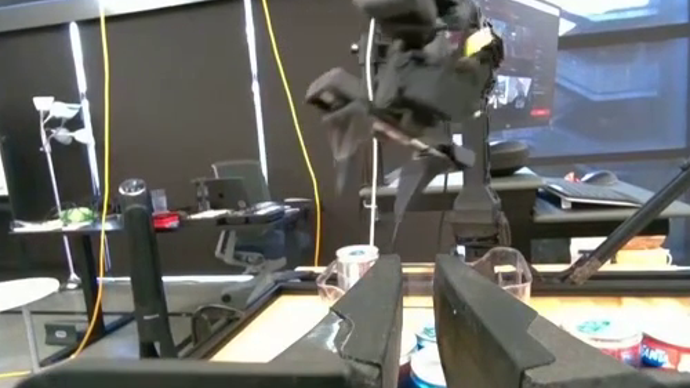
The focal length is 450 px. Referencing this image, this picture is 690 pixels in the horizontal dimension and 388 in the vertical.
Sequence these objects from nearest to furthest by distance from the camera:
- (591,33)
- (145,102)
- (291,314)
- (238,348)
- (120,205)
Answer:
(238,348)
(291,314)
(120,205)
(591,33)
(145,102)

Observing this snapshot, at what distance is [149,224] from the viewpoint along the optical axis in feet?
6.612

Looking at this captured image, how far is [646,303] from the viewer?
0.639 meters

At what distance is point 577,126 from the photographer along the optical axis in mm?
2953

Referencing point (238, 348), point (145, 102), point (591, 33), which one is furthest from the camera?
point (145, 102)

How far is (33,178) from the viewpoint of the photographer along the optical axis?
3.619 meters

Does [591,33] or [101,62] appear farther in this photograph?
[101,62]

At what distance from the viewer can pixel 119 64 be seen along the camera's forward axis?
3363 mm

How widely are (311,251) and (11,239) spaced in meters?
2.518

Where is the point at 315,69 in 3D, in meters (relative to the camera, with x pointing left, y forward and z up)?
(0.197, 3.060, 0.843)

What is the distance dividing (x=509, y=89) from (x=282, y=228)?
1.696 metres

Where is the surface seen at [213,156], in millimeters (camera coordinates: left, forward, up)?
(957, 3307, 271)

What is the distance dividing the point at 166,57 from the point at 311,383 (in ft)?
11.883

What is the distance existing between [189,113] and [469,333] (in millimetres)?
3468

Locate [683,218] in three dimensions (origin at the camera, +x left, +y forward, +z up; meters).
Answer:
(-0.708, 0.897, -0.052)

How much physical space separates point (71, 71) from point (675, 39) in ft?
13.932

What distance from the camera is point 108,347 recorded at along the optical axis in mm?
2496

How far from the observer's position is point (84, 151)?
3.503m

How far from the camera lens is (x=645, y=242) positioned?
3.041 ft

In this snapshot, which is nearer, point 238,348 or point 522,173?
point 238,348

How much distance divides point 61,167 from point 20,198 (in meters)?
0.471

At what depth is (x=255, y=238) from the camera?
288.3 cm

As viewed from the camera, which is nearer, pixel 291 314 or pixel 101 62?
pixel 291 314
